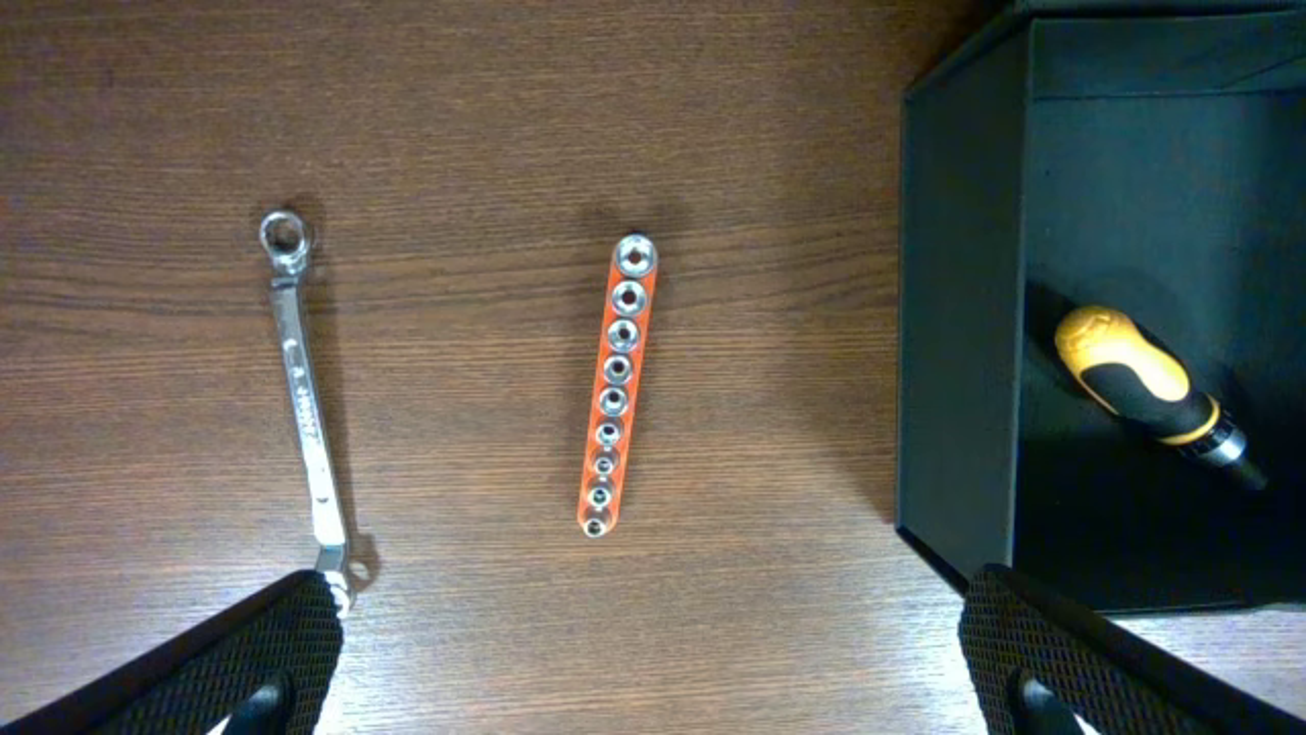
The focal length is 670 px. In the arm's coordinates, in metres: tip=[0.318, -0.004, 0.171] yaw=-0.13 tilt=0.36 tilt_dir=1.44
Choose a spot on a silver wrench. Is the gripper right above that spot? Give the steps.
Silver wrench: pixel (282, 231)
Where the gripper would land: (653, 410)
Error right in the image ~ -0.150 m
Error up in the image ~ 0.070 m
Image right, in the arm's axes = (cos(yaw), sin(yaw)) = (cos(-0.13), sin(-0.13)) = (0.992, -0.130)
Image up, in the arm's axes = (-sin(yaw), cos(yaw)) = (0.130, 0.992)
Move = error right * image right + error up * image up = -0.150 * (0.992, -0.130) + 0.070 * (0.130, 0.992) = (-0.140, 0.089) m
Target = tip + move = (0.318, -0.004) + (-0.140, 0.089) = (0.178, 0.085) m
Distance to move = sqrt((-0.140)**2 + 0.089**2) = 0.166 m
Lined up (within 0.02 m)? 0.166 >= 0.02, so no
